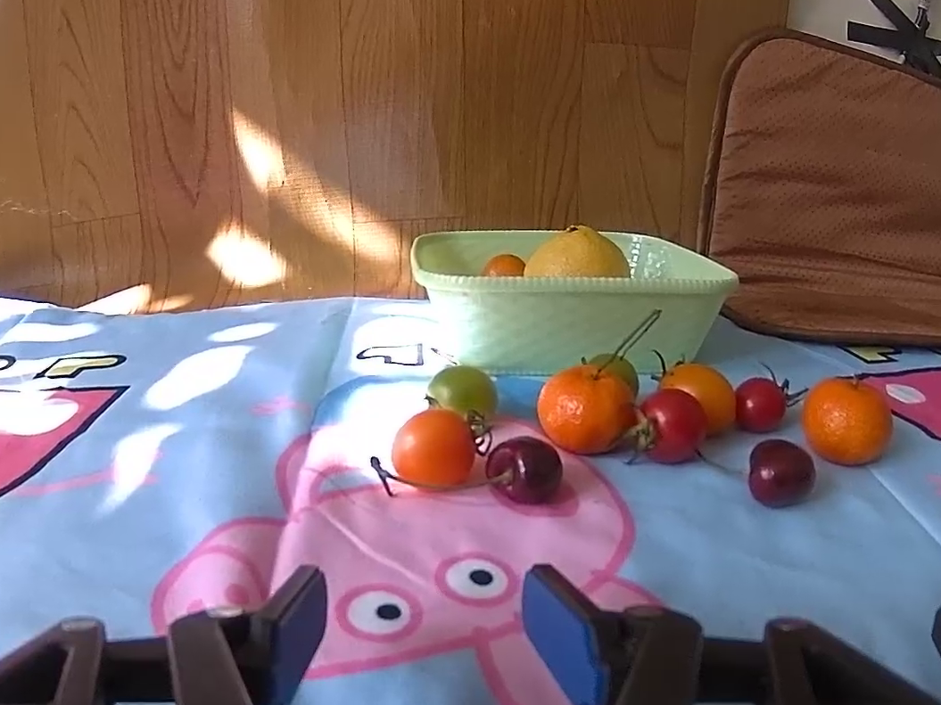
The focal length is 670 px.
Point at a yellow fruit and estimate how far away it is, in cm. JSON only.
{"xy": [577, 253], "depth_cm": 38.2}
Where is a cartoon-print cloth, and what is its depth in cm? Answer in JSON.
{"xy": [80, 528], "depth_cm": 22.2}
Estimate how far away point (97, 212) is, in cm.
49.5
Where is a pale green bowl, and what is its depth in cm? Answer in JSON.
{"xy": [575, 327], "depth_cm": 32.3}
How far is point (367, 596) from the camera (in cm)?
19.5
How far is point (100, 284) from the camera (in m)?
0.512
